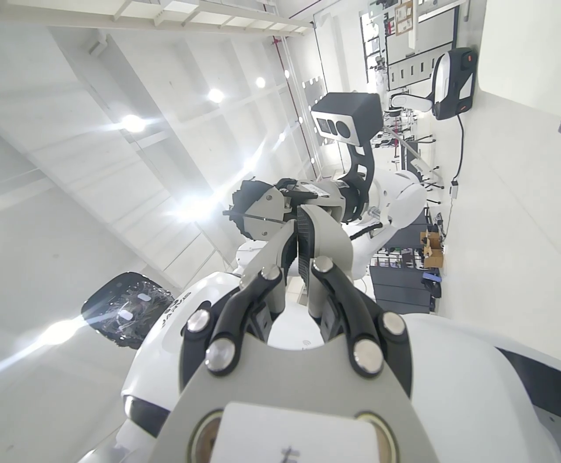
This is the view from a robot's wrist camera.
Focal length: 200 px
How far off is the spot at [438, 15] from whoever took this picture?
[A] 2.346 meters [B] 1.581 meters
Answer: A
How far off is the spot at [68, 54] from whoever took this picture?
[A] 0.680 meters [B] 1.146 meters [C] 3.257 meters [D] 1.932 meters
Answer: C
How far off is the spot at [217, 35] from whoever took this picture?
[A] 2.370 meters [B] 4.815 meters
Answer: B
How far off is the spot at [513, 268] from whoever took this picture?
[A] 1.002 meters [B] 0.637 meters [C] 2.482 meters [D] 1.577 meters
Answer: D
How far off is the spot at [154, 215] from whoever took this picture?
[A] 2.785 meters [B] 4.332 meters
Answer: B
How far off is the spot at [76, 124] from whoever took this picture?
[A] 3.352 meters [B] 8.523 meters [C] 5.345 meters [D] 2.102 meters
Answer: A
